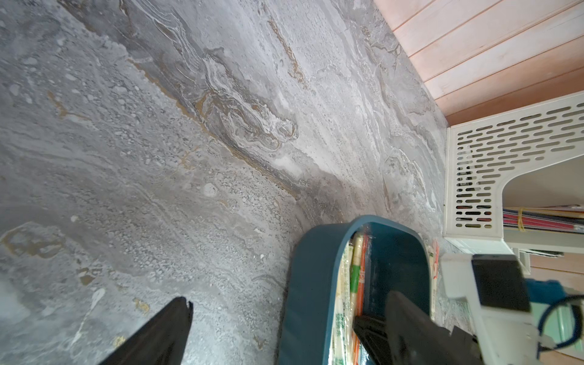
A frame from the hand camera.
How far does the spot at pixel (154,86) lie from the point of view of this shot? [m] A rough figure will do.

0.14 metres

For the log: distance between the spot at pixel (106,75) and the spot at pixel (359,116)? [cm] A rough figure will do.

27 centimetres

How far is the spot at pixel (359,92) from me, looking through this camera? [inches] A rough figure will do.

11 inches

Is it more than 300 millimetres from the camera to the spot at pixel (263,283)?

no

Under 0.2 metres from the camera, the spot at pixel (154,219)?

yes

